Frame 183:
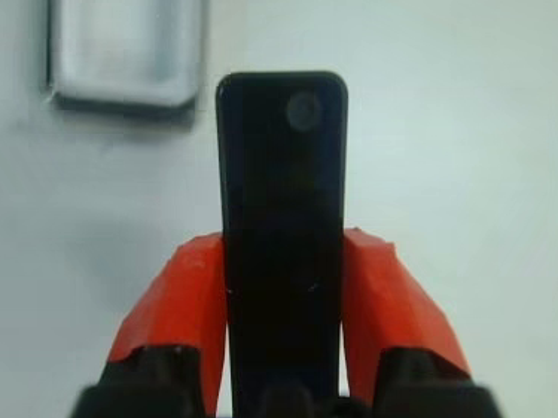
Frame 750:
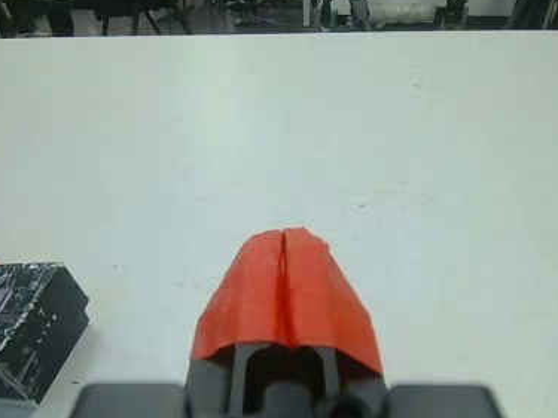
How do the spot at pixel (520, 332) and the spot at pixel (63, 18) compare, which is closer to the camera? The spot at pixel (520, 332)
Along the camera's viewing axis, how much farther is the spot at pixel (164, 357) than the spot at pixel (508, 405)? 2.9cm
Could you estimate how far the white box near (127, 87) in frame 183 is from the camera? 14.8cm
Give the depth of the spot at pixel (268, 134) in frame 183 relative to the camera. 10.6cm
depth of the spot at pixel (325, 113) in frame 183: 10.6cm
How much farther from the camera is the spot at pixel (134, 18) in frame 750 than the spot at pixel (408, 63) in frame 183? 238.9cm
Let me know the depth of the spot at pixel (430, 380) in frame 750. 16.8cm
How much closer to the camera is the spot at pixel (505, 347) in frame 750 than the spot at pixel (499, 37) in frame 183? 3.3cm
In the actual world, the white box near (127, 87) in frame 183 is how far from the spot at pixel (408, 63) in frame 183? 11.7cm
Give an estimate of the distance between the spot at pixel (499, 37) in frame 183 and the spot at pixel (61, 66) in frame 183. 18.2cm
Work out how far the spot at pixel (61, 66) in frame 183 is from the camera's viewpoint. 14.3cm
